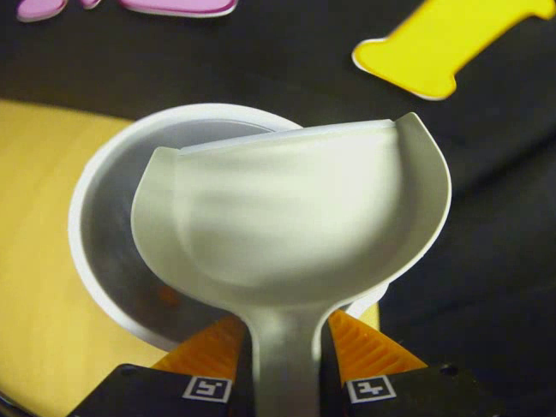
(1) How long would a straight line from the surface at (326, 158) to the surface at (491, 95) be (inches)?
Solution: 9.0
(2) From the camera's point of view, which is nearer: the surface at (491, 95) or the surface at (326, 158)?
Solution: surface at (326, 158)
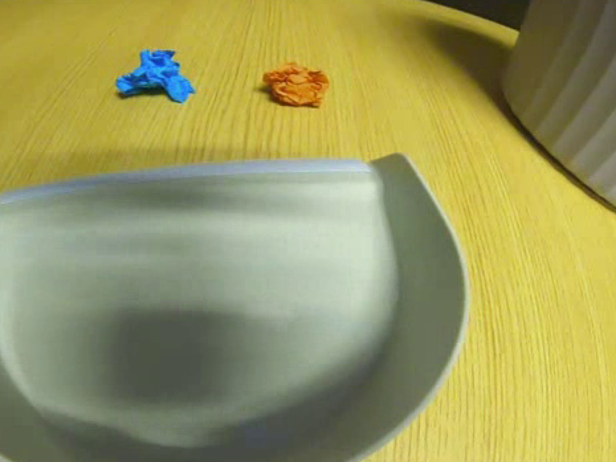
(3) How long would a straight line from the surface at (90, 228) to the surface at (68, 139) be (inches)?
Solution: 3.3
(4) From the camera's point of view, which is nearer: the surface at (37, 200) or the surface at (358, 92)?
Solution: surface at (37, 200)
